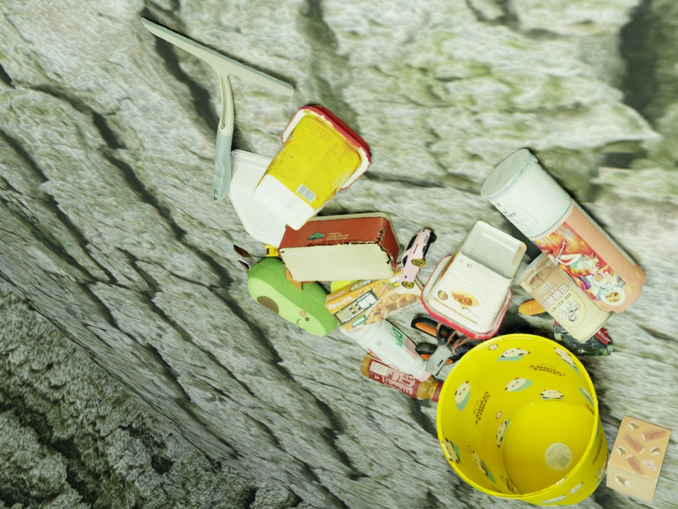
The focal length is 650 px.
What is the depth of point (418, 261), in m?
0.931
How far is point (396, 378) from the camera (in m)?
1.274
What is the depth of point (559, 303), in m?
0.796
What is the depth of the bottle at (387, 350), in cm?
121.0
